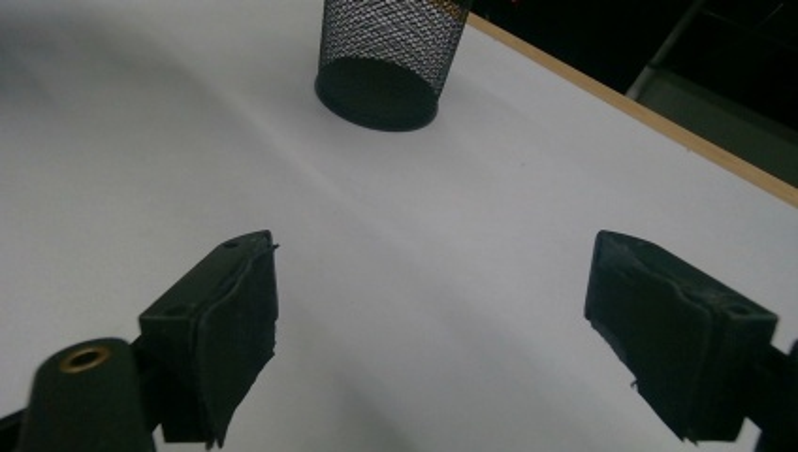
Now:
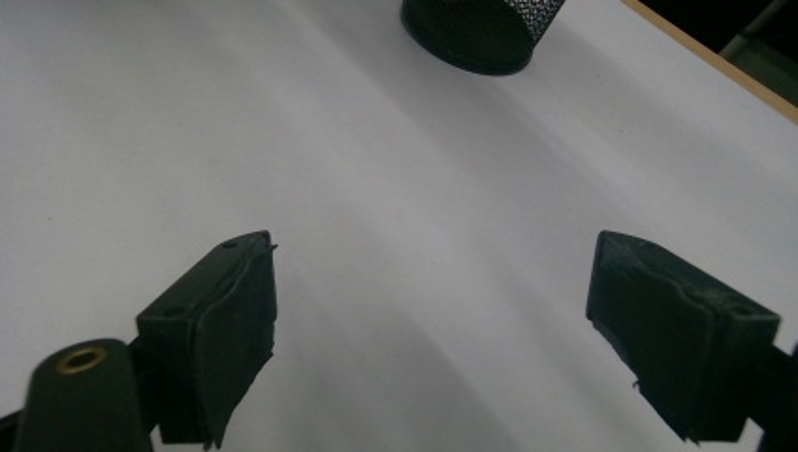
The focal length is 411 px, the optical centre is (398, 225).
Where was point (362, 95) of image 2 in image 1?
[281, 162]
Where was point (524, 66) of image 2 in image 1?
[432, 119]
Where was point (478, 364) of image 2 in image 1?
[395, 390]
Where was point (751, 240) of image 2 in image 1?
hidden
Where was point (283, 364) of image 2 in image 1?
hidden
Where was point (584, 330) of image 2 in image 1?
[493, 346]
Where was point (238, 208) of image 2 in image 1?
[164, 278]
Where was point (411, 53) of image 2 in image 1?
[327, 120]
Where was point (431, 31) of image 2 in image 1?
[343, 99]
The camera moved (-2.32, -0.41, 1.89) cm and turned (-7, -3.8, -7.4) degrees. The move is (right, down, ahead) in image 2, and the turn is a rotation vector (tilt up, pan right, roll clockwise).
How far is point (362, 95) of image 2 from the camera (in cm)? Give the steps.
Same point in image 1: (281, 162)
Lens distortion: small
Corrected for the turn = (281, 162) rotated by (7, 3.8, 7.4) degrees = (319, 98)
Shift in x = 319 - 362 = -43 px
Pixels from centre = 319 - 398 = -79 px
Depth = (focal length * move right - pixels from centre * move ahead) / shift = (411 * (-2.32) - (-79) * 1.89) / (-43) = (-953.52 - (-149.31)) / (-43) = -804.21 / (-43) = 18.7 cm
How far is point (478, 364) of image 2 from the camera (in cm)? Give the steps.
Same point in image 1: (395, 390)
Lens distortion: small
Corrected for the turn = (395, 390) rotated by (7, 3.8, 7.4) degrees = (405, 334)
Shift in x = 405 - 478 = -73 px
Pixels from centre = 405 - 398 = 7 px
Depth = (focal length * move right - pixels from centre * move ahead) / shift = (411 * (-2.32) - 7 * 1.89) / (-73) = (-953.52 - 13.23) / (-73) = -966.75 / (-73) = 13.2 cm
